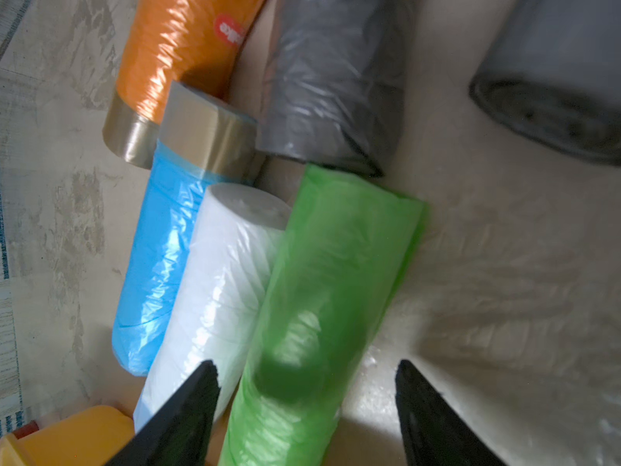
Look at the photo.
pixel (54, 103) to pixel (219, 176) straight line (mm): 343
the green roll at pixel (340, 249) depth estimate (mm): 80
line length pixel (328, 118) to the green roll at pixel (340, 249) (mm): 36
